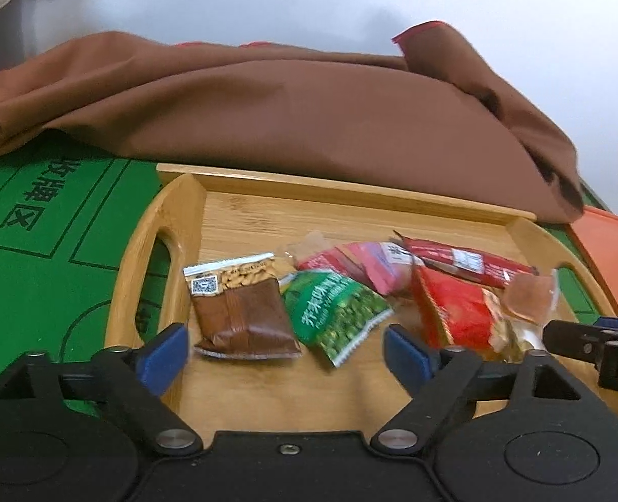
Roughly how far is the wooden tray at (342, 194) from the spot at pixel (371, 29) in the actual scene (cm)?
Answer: 61.1
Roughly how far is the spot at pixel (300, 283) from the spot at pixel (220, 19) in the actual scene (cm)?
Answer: 73.0
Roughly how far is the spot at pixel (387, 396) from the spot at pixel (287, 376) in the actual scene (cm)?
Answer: 5.6
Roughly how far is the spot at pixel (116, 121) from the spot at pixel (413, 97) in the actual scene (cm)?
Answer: 32.1
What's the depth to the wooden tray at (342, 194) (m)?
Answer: 0.311
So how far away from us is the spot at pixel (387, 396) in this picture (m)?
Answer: 0.194
